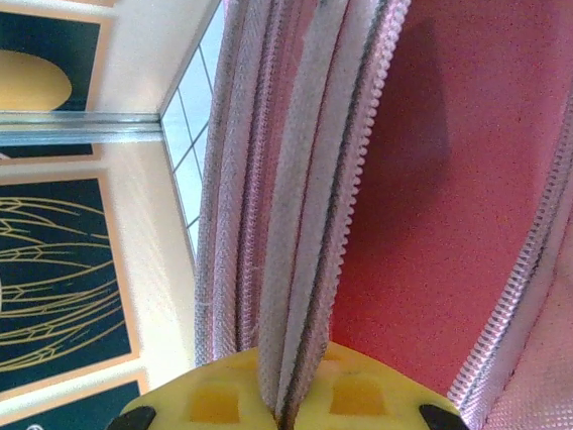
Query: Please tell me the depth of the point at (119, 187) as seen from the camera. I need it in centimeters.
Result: I'd say 70.6 centimeters.
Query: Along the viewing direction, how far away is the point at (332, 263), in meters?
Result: It's roughly 0.068 meters from the lens.
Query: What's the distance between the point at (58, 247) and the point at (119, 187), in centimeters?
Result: Best guess: 14.6 centimeters.
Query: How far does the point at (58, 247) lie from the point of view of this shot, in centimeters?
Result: 62.8 centimeters, roughly.
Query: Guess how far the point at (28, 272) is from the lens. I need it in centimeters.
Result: 59.8 centimeters from the camera.
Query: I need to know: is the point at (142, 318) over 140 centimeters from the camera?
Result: Nope
